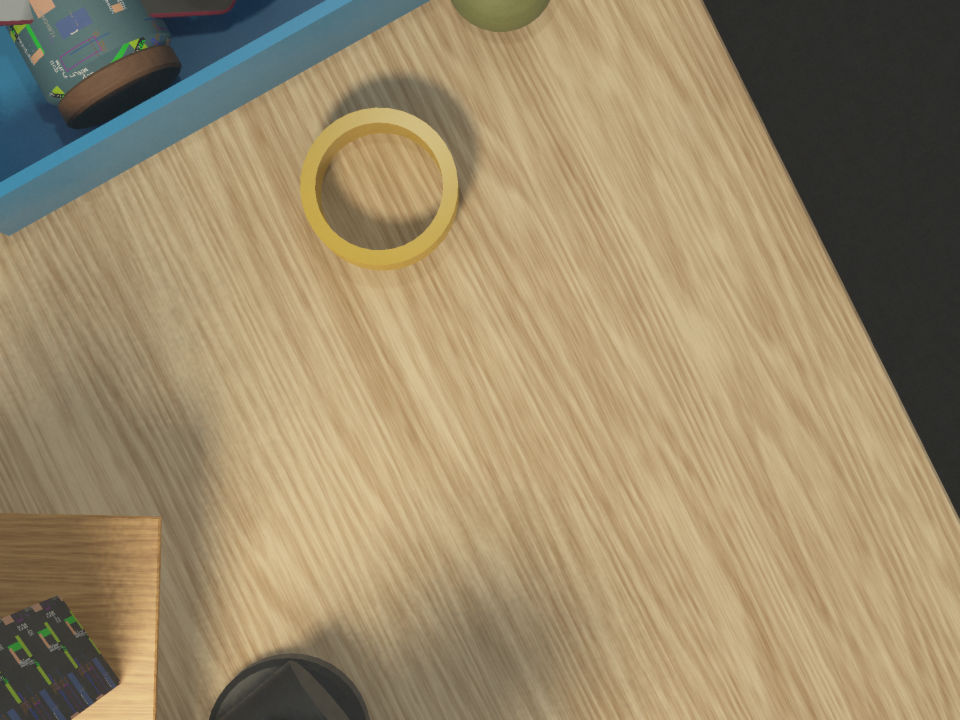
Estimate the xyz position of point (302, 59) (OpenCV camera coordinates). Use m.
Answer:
(-0.106, -0.180, 1.313)

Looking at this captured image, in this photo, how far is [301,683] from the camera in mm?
1221

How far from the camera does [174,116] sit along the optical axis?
4.172ft

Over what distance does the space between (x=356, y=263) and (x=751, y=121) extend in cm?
25.9

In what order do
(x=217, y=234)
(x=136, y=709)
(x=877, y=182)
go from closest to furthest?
(x=136, y=709) < (x=217, y=234) < (x=877, y=182)

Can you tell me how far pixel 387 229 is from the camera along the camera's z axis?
134.7cm

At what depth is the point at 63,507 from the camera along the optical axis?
1342mm

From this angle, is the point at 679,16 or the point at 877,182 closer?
the point at 679,16

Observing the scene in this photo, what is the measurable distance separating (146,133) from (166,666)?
32.6 cm

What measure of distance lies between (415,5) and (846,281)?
2.711 feet

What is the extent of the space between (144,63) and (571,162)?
0.876ft

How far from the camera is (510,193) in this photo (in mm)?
1348

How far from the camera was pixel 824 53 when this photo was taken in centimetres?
206.5

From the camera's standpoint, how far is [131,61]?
1.27m

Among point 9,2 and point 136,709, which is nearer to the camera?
point 136,709

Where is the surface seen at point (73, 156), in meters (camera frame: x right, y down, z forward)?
(-0.228, -0.114, 1.228)

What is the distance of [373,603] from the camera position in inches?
52.79
